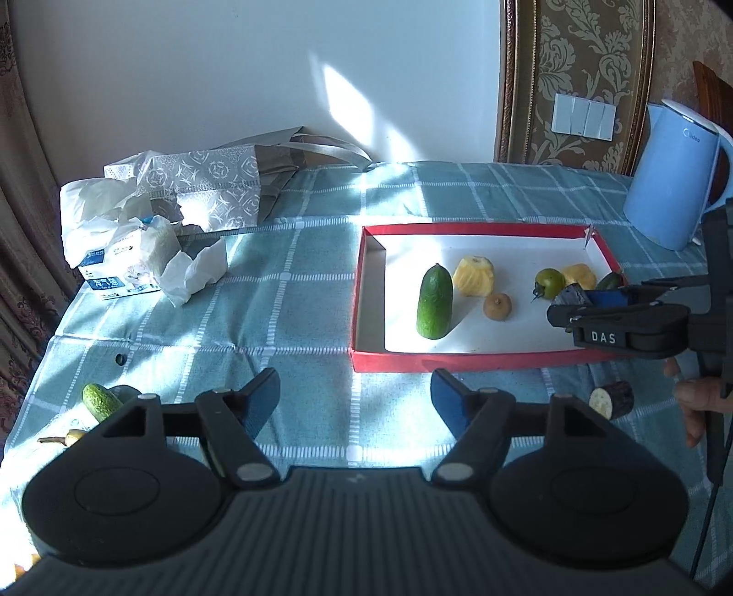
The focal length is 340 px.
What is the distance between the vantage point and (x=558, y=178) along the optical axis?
53.7 cm

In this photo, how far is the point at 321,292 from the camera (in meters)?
0.384

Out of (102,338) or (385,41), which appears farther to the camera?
(385,41)

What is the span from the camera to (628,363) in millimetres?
270

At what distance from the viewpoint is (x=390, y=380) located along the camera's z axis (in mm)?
298

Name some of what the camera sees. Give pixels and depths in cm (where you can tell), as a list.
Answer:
- checked tablecloth (298,298): 37.9 cm
- blue kettle (671,176)
- small cucumber (101,401): 25.7 cm

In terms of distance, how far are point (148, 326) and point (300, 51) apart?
0.603 m

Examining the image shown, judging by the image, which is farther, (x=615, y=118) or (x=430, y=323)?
(x=615, y=118)

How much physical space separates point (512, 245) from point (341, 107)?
497mm

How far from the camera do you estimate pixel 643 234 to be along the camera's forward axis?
1.351ft

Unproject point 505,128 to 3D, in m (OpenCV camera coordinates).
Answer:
(0.304, -0.329, 0.586)

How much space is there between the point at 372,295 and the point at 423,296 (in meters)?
0.081

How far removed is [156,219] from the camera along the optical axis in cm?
40.7

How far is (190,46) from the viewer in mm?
549

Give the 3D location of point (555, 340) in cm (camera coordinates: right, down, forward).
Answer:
(20.3, 5.0, 30.3)

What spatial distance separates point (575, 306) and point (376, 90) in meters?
0.621

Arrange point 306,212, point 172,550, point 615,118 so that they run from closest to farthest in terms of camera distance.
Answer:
1. point 172,550
2. point 306,212
3. point 615,118

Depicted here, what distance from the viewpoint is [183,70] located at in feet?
1.932
